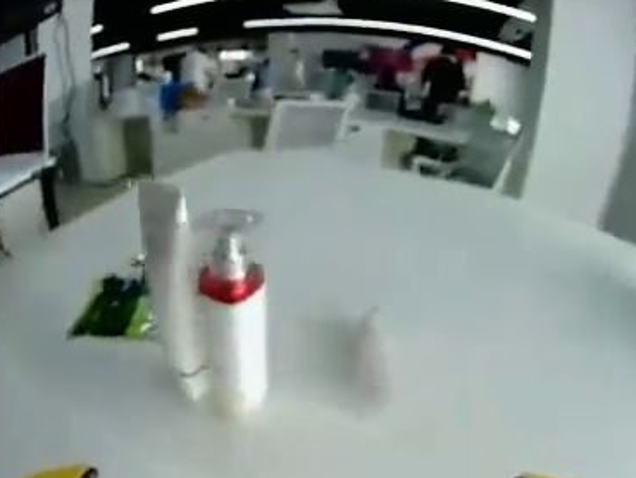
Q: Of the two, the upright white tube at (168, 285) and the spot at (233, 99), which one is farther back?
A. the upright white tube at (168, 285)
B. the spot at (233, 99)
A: B. the spot at (233, 99)
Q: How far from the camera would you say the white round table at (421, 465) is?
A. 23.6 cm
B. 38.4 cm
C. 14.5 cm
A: A. 23.6 cm
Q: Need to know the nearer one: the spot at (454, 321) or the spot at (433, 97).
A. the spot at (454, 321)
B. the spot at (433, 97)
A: A. the spot at (454, 321)
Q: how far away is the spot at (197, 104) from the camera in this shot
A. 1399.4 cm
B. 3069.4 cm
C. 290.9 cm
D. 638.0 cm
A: C. 290.9 cm
